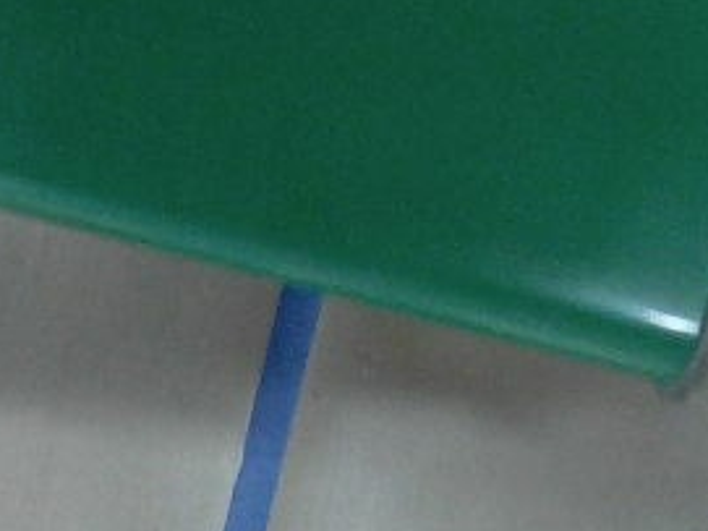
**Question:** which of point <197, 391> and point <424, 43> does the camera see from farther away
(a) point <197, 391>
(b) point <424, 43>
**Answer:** a

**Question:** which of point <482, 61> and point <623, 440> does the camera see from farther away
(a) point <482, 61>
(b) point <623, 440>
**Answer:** b

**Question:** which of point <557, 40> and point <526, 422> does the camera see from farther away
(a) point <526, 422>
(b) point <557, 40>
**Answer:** a

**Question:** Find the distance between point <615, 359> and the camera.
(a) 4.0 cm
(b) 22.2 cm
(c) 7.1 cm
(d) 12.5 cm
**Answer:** b

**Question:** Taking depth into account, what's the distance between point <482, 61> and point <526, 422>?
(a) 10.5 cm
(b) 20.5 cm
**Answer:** a

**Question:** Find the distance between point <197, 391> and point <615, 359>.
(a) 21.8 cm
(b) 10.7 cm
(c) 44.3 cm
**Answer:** b

